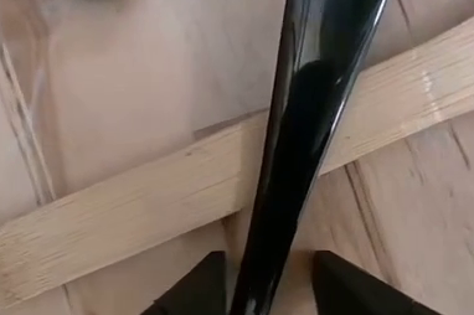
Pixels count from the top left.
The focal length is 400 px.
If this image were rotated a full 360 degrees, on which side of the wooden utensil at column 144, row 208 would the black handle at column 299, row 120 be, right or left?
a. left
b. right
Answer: b. right
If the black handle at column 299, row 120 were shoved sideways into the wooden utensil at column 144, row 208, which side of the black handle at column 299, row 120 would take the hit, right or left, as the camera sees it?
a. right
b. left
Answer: b. left
